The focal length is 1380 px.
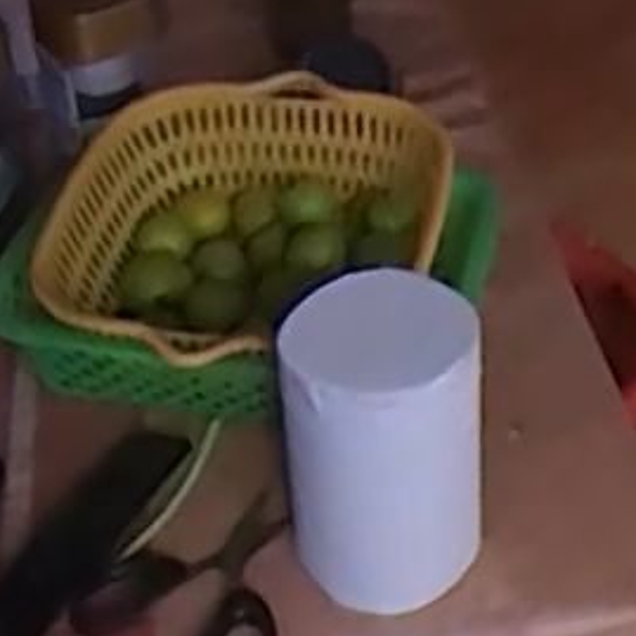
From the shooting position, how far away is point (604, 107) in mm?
1598

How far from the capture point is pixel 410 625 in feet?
1.998

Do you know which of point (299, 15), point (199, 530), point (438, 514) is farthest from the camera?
point (299, 15)

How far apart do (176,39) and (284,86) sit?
36.2cm

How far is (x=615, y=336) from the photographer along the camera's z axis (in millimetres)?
1139

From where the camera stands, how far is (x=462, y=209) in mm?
748

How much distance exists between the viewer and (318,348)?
22.31 inches

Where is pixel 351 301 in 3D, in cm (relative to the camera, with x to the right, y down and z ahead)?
(1.4, -0.7, 57.9)

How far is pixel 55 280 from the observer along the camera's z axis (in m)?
0.703

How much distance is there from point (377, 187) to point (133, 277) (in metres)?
0.146

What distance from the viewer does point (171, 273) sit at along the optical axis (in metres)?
0.740

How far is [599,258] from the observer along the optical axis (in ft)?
3.781

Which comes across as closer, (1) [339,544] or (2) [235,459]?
(1) [339,544]

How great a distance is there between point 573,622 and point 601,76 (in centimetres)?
112.3

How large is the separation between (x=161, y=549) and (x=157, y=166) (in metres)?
0.239

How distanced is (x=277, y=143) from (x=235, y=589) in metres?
0.269

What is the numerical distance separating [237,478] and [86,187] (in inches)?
7.17

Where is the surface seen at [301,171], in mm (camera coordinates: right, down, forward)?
(-9, -83, 785)

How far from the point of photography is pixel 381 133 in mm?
764

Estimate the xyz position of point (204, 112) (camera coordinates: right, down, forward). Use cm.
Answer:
(-6.3, -11.4, 76.7)

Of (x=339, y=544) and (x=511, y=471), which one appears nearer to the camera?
(x=339, y=544)

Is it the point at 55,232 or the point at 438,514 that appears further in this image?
the point at 55,232

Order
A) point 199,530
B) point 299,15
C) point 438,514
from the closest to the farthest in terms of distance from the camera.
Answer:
point 438,514
point 199,530
point 299,15
